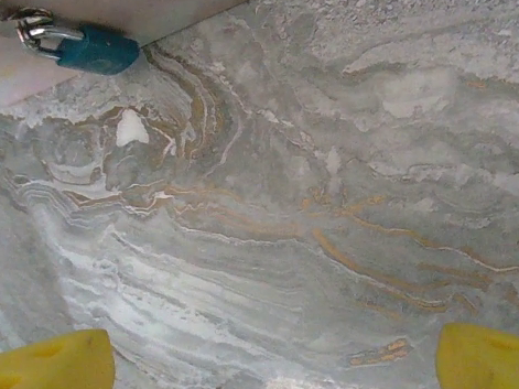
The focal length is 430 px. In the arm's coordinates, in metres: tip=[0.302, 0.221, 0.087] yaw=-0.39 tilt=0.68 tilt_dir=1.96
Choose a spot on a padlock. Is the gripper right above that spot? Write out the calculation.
Padlock: pixel (90, 49)
Going straight down, the gripper lands at: (371, 284)
Error right in the picture ≈ -0.099 m
Error up in the picture ≈ 0.091 m
Picture right, in the arm's axes = (cos(yaw), sin(yaw)) = (cos(-0.39), sin(-0.39)) = (0.925, -0.380)
Picture up, in the arm's axes = (-sin(yaw), cos(yaw)) = (0.380, 0.925)
Move = error right * picture right + error up * picture up = -0.099 * (0.925, -0.380) + 0.091 * (0.380, 0.925) = (-0.057, 0.122) m
New position = tip + move = (0.302, 0.221) + (-0.057, 0.122) = (0.245, 0.343) m
Length of the move = sqrt((-0.057)^2 + 0.122^2) = 0.135 m
Lined up (within 0.02 m)? 0.135 >= 0.02, so no
